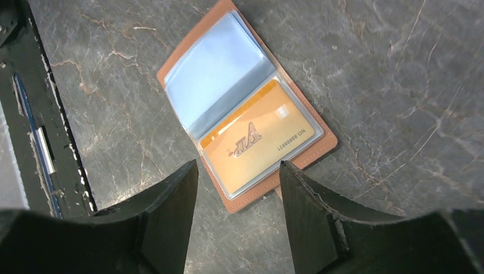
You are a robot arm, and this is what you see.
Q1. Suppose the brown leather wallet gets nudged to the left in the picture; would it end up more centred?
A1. yes

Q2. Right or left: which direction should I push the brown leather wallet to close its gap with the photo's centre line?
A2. left

